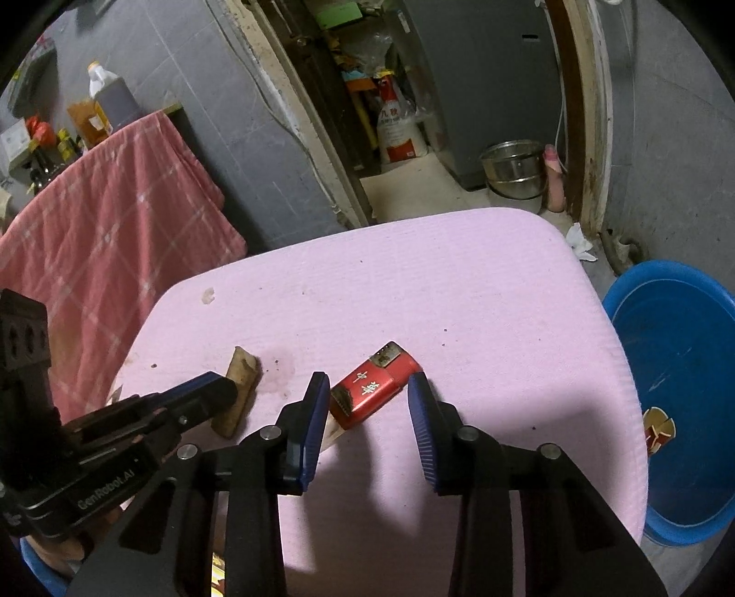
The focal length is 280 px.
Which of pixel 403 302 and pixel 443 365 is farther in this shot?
pixel 403 302

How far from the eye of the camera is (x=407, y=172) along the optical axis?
127.1 cm

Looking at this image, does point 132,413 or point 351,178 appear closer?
point 132,413

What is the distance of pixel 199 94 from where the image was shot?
1.335ft

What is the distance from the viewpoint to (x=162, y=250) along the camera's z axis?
378mm

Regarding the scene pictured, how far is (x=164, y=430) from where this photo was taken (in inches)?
3.75

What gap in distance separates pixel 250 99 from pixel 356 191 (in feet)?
1.228

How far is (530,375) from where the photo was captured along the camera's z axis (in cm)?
10.7

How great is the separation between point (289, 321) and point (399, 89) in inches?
58.58

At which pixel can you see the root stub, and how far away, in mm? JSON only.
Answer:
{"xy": [241, 368], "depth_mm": 156}

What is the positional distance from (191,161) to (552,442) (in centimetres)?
68.2

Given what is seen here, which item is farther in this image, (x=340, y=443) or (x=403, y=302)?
(x=403, y=302)

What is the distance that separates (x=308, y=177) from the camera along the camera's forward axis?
0.602 metres

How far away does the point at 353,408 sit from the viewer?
12.3cm

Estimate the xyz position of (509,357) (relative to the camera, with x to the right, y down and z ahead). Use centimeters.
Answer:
(6.6, 2.4, 11.7)

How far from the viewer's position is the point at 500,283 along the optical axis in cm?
14.4

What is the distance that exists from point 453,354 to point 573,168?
0.875 metres

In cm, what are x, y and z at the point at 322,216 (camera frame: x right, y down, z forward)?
(-10.7, -22.8, 69.0)

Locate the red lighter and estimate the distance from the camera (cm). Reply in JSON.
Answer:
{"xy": [375, 386], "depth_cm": 12.7}
